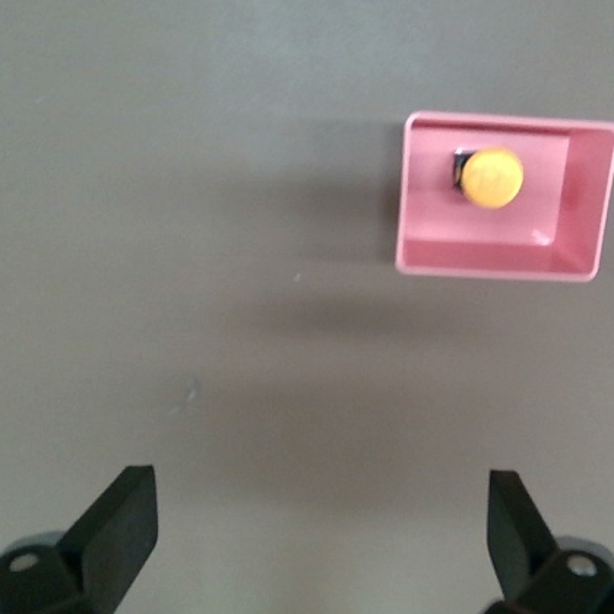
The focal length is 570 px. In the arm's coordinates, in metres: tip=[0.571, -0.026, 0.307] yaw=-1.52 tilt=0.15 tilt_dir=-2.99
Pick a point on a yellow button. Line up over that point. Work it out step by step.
Yellow button: at (493, 173)
Where the gripper would land: (341, 253)
Offset right in the image ≈ 0.101 m
Offset up in the image ≈ 0.071 m
Image right, in the arm's axes = (cos(yaw), sin(yaw)) = (cos(-1.52), sin(-1.52)) = (0.051, -0.999)
Image up, in the arm's axes = (-sin(yaw), cos(yaw)) = (0.999, 0.051)
Move = offset right · image right + offset up · image up = 0.101 · (0.051, -0.999) + 0.071 · (0.999, 0.051) = (0.076, -0.097) m
Target = tip + move = (0.571, -0.026) + (0.076, -0.097) = (0.647, -0.123) m
Distance to move = √(0.076² + (-0.097)²) = 0.123 m
Lined up before the move (within 0.02 m)? 0.123 ≥ 0.02, so no
